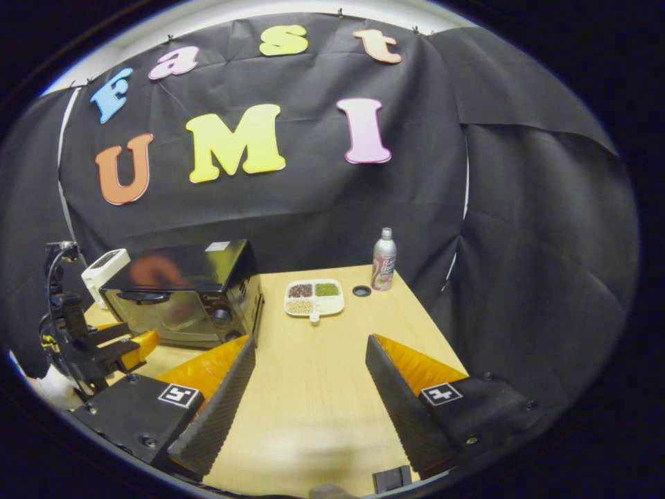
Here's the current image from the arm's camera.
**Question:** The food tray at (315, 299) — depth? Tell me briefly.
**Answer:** The distance between the lens and the food tray at (315, 299) is 569 millimeters.

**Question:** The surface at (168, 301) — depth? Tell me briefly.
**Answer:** The distance between the lens and the surface at (168, 301) is 316 millimeters.

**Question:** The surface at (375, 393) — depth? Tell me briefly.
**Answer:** The distance between the lens and the surface at (375, 393) is 311 millimeters.

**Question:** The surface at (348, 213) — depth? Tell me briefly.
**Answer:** The distance between the lens and the surface at (348, 213) is 754 millimeters.

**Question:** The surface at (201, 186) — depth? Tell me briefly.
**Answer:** The distance between the lens and the surface at (201, 186) is 638 millimeters.

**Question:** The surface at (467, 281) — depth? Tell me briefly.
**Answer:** The distance between the lens and the surface at (467, 281) is 801 millimeters.

